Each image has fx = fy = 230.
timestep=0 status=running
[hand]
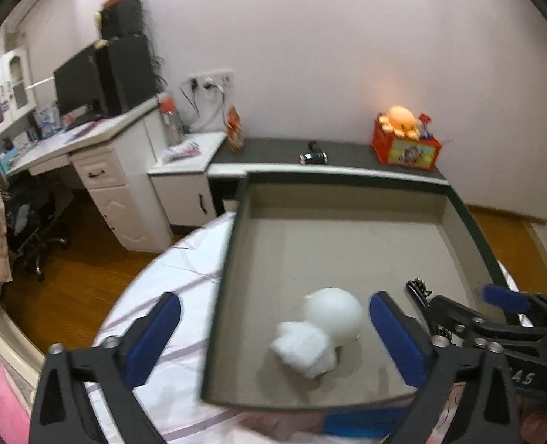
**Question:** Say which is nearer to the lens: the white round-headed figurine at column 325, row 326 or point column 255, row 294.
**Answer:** The white round-headed figurine at column 325, row 326

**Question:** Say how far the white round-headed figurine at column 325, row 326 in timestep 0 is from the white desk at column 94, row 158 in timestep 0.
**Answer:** 102.2 cm

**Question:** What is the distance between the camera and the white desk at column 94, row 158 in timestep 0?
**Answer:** 70.5 cm

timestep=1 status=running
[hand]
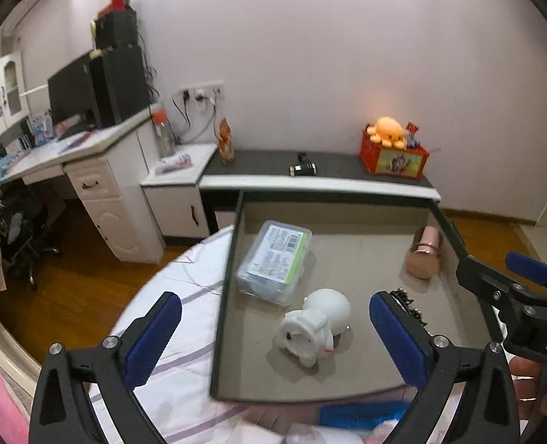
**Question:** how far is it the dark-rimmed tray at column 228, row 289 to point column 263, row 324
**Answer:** 5.4 cm

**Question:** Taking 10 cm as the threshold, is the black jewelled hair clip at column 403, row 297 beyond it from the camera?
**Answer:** Yes

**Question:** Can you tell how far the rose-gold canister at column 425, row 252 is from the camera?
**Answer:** 22.3 cm

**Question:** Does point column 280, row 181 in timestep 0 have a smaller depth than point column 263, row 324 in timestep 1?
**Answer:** No

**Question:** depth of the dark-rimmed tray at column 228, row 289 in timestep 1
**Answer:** 19.6 cm

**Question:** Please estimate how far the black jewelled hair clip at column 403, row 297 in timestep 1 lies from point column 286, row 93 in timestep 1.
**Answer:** 108.8 cm

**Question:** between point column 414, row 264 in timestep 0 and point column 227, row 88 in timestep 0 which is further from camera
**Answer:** Point column 227, row 88 in timestep 0

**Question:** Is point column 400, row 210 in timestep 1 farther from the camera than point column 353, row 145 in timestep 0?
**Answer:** No

